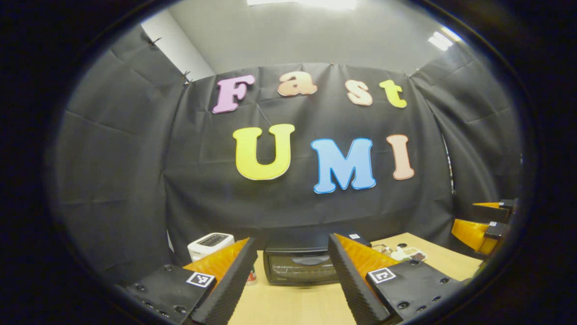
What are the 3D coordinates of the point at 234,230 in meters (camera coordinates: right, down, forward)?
(-0.309, 0.439, 0.785)

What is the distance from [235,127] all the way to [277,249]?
0.789 meters

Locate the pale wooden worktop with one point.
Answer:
(286, 313)

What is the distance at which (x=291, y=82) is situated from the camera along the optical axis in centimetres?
99.5

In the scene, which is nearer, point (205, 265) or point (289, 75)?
point (205, 265)

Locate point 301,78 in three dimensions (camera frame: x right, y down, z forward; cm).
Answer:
(9.7, -69.8, 100.2)

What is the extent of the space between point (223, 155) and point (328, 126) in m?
0.653

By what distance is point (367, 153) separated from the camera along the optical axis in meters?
0.855

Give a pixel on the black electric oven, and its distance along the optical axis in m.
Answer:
(298, 266), 0.398 m

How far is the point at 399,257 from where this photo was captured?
42.1 centimetres

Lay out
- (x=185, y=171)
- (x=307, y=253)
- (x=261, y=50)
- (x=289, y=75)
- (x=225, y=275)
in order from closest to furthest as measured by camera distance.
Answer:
(x=225, y=275)
(x=307, y=253)
(x=185, y=171)
(x=289, y=75)
(x=261, y=50)

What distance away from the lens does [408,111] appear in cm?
92.3

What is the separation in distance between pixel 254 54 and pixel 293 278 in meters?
2.770

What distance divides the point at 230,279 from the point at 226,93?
3.986 feet

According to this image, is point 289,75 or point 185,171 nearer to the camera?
point 185,171

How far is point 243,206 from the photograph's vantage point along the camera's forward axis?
80.9cm

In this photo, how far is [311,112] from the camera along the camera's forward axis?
36.47 inches

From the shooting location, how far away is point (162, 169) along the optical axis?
29.49 inches

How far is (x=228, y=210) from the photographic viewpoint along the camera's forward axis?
80.1 centimetres
